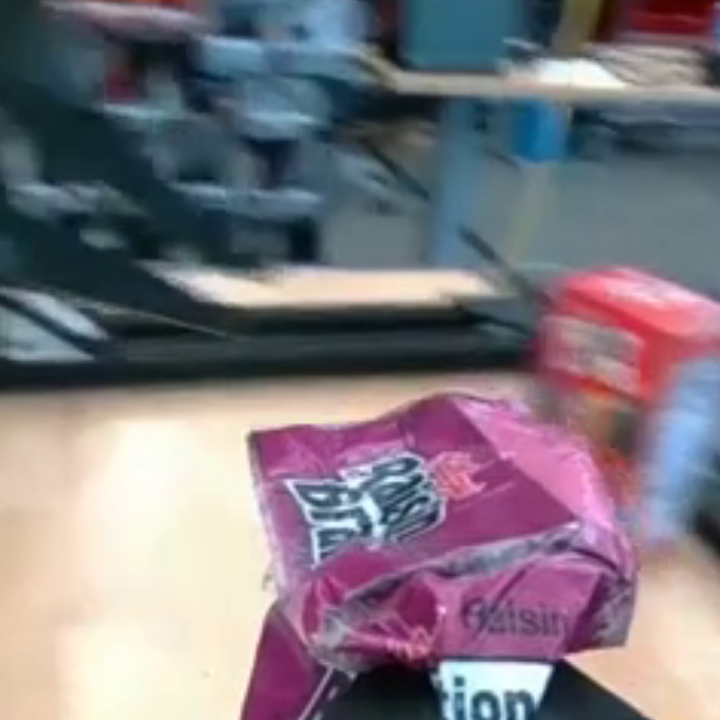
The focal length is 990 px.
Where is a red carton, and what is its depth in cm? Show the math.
Location: (642, 343)
Opposite edges: (538, 375), (715, 431)
Apparent span = sqrt((715 - 538)^2 + (431 - 375)^2) = 186 px
Physical span ≈ 8.2 cm
Distance from the camera = focal length * physical span / apparent span = 990 * 8.2 / 186 = 43.6 cm
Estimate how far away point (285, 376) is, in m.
0.603
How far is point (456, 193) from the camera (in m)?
2.488
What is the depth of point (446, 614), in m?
0.088
